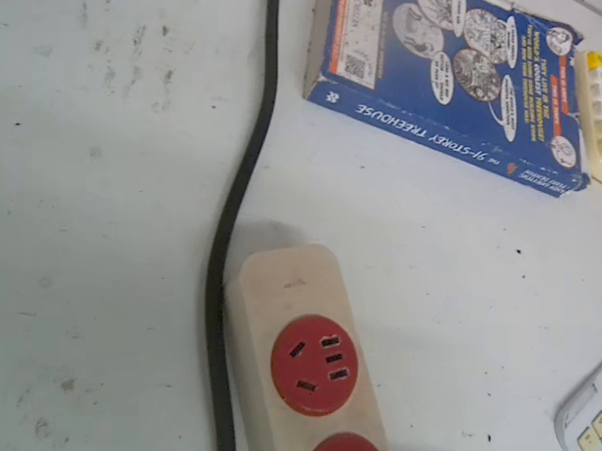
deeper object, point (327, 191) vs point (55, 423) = point (327, 191)
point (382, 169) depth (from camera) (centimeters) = 32.1
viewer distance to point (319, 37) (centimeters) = 32.1
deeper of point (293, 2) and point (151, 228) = point (293, 2)
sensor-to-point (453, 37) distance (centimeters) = 34.8
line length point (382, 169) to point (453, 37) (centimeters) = 10.3
